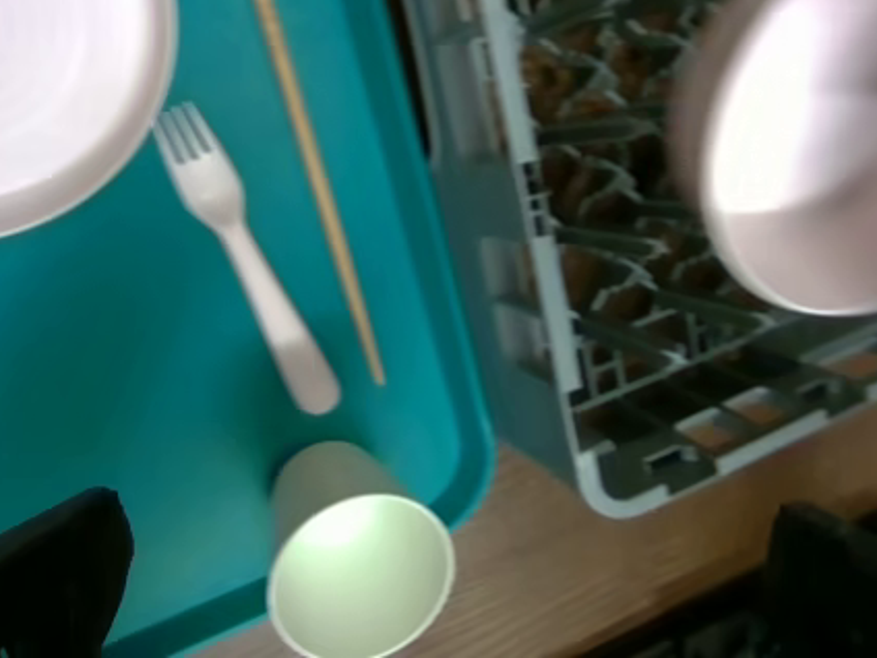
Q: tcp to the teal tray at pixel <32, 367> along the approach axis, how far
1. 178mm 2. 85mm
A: 1. 178mm
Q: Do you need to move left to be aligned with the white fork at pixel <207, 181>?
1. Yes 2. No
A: 1. Yes
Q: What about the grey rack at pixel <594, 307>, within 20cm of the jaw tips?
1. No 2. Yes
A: 1. No
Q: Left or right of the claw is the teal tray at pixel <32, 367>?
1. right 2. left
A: 2. left
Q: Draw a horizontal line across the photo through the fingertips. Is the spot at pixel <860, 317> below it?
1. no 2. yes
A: 1. no
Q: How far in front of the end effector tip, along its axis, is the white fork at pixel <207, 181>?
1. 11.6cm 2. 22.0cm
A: 2. 22.0cm
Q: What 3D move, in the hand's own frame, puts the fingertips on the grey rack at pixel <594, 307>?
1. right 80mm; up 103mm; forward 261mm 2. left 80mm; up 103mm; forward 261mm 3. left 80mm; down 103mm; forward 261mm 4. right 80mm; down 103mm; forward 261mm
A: 4. right 80mm; down 103mm; forward 261mm
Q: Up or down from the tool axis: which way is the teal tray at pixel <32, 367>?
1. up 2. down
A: 2. down
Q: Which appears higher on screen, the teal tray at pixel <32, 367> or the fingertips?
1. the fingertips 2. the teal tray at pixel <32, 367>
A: 2. the teal tray at pixel <32, 367>
